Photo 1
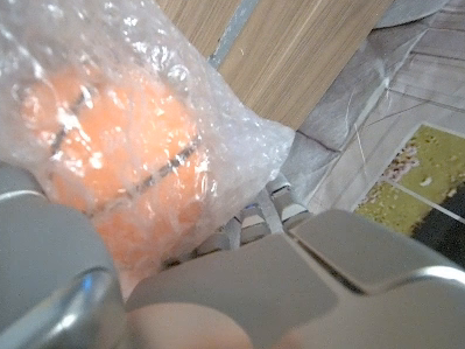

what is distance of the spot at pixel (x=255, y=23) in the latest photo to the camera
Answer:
26.6 centimeters
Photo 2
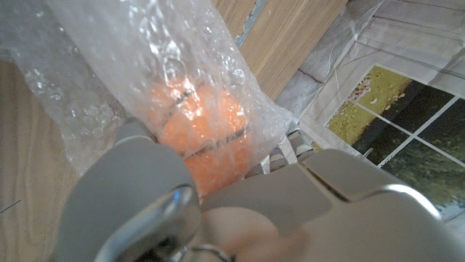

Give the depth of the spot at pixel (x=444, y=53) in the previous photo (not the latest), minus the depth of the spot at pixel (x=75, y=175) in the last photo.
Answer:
20.9 centimeters
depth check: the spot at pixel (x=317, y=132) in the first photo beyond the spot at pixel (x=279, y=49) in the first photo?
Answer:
Yes
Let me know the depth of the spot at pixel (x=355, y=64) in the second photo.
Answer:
35.5 centimeters
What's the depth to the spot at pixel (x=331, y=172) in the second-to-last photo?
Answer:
44.8 centimeters
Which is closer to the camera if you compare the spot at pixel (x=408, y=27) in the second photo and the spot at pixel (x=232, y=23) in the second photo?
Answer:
The spot at pixel (x=232, y=23) in the second photo
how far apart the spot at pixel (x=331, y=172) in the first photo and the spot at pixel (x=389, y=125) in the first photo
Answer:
8.9 centimeters
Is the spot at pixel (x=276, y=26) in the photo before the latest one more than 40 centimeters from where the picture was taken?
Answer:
No
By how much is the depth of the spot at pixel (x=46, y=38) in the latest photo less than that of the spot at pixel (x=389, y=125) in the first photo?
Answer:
31.5 centimeters
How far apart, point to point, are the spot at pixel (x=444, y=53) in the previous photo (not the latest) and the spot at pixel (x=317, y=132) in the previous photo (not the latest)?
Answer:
16.1 centimeters
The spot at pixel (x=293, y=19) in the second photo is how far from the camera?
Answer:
28.2 centimeters
